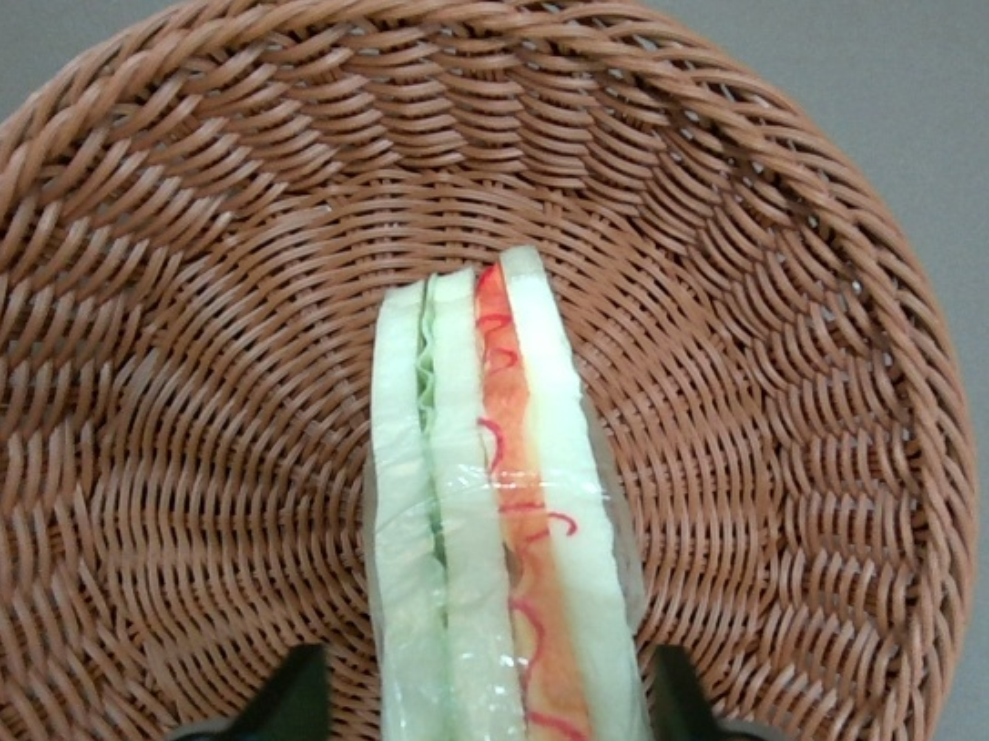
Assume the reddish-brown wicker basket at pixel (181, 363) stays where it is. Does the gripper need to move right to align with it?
Nope.
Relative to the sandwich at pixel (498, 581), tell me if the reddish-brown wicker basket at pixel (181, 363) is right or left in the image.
left
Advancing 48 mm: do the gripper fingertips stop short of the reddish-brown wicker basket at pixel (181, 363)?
Yep.
